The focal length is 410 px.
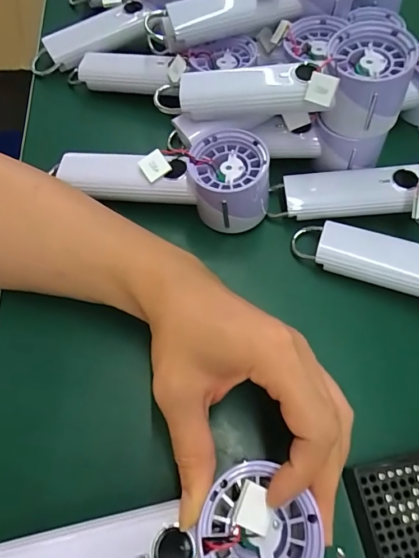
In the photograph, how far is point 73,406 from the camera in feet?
0.971

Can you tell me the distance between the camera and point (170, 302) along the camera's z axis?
247mm

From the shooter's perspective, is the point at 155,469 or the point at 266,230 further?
the point at 266,230

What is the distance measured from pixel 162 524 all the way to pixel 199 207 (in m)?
0.213

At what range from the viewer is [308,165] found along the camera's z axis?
1.210 feet

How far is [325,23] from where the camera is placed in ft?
1.130

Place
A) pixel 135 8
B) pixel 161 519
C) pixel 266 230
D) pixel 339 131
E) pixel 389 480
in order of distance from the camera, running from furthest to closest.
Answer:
pixel 135 8 → pixel 266 230 → pixel 339 131 → pixel 389 480 → pixel 161 519

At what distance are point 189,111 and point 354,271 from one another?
0.597 feet

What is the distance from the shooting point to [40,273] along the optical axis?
0.281m

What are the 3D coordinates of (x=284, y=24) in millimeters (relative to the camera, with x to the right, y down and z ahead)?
(64, -218, 331)

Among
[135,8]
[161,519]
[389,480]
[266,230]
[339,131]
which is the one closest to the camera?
[161,519]

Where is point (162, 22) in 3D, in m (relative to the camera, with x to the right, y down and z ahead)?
(-0.044, -0.241, 0.366)

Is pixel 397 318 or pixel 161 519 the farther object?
pixel 397 318

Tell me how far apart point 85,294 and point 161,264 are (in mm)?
60

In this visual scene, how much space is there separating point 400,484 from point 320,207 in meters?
0.201

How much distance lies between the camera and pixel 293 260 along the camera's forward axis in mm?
345

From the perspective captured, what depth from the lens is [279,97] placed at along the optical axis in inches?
11.67

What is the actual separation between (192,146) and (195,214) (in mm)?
57

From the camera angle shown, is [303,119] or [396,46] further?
[303,119]

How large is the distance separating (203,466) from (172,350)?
0.198 ft

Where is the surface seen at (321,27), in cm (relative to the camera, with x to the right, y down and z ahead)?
(10.0, -22.5, 34.4)

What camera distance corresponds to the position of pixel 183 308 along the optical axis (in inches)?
9.61

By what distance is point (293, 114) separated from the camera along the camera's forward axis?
32.0cm
